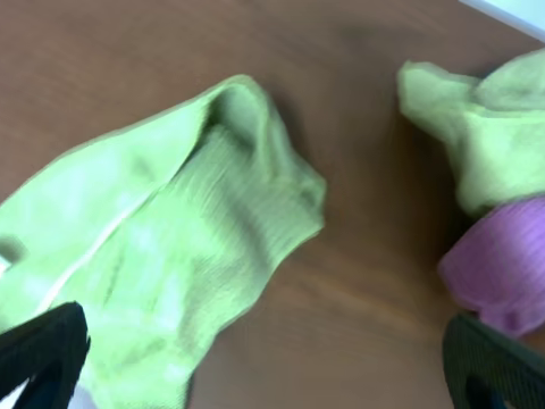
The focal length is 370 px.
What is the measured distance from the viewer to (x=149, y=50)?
30.0 centimetres

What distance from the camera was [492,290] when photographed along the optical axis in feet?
0.935

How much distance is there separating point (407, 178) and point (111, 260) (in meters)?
0.253

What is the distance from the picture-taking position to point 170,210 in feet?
0.853

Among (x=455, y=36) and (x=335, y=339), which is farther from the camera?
(x=455, y=36)

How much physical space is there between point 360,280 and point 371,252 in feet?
0.082

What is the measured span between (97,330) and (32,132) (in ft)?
0.497

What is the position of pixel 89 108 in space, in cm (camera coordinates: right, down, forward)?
(-14.1, -7.4, 27.9)

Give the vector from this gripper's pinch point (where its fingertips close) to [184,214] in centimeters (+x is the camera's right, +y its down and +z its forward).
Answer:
(-6.0, -2.8, 16.5)

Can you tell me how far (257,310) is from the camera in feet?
0.912

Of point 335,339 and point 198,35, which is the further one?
point 198,35

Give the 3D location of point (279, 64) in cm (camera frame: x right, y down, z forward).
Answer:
(0.7, -12.4, 32.5)

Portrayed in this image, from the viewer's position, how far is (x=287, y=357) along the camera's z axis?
276 millimetres

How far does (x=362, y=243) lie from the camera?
0.309 m

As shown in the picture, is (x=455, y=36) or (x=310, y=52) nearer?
(x=310, y=52)

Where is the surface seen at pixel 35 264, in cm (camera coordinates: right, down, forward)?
(-16.3, 4.1, 24.8)

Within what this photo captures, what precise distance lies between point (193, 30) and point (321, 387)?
12.13 inches

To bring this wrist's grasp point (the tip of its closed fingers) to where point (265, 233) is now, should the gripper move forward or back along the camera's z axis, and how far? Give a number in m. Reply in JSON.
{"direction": "forward", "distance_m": 0.186}

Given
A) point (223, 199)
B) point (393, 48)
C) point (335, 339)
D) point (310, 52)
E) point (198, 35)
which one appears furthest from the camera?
point (393, 48)

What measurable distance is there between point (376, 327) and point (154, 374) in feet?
0.562

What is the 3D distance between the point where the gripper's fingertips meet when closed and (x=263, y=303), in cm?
19.0

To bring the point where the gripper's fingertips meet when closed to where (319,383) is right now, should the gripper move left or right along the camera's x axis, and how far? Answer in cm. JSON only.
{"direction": "right", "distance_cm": 3.8}

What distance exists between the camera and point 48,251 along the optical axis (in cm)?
25.0

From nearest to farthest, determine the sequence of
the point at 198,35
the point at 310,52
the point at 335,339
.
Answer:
the point at 335,339, the point at 198,35, the point at 310,52

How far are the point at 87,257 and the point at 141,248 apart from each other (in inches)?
1.42

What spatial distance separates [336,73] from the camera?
0.337 meters

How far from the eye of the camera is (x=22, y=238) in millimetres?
249
